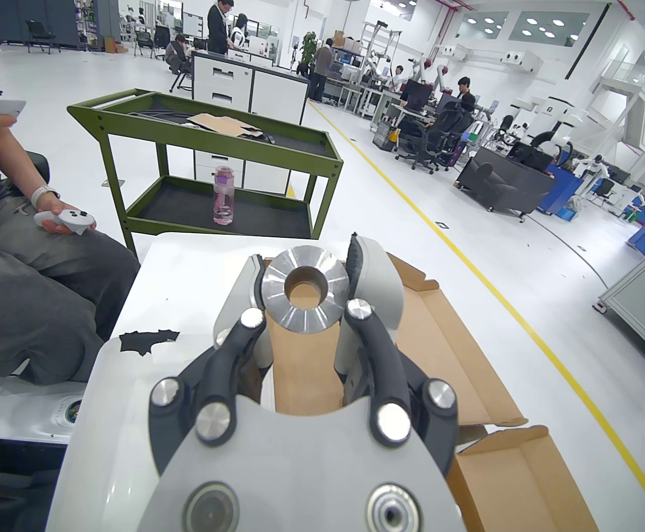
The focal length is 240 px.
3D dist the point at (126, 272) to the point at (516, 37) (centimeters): 830.0
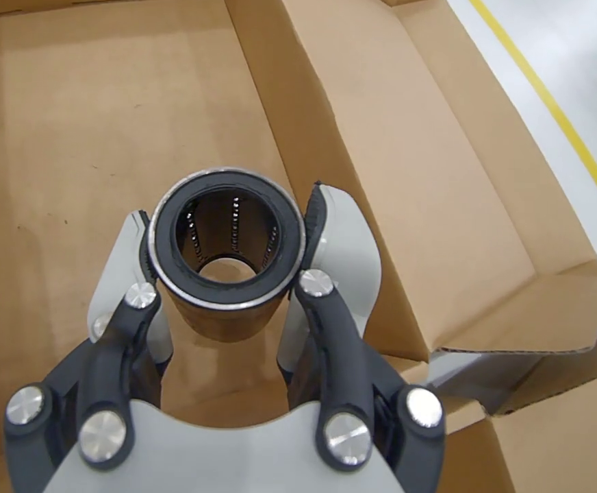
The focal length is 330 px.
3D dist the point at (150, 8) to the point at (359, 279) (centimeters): 28.4
